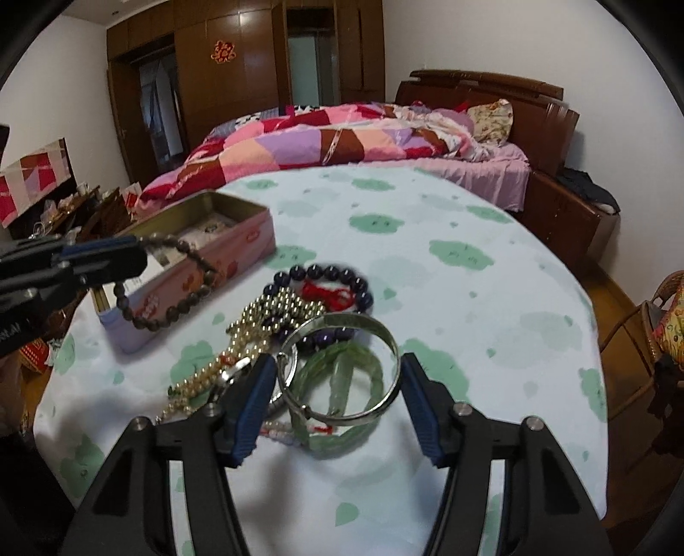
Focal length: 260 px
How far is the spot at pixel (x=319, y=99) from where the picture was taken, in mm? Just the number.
3198
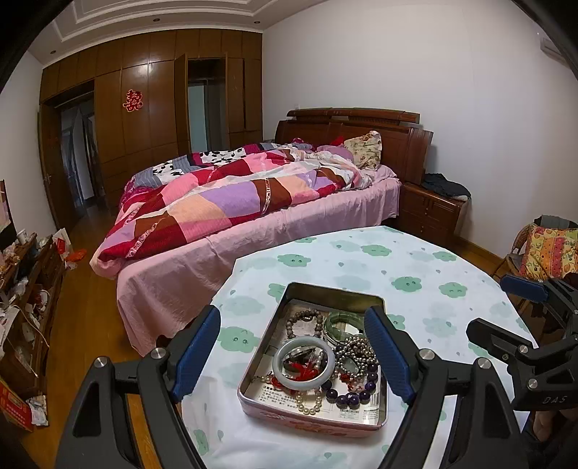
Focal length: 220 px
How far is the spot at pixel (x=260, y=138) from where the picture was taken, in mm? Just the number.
3364
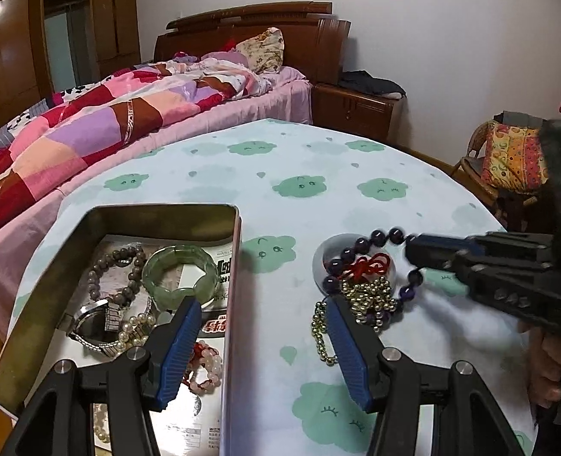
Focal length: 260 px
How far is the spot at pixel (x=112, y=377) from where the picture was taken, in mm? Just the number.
57
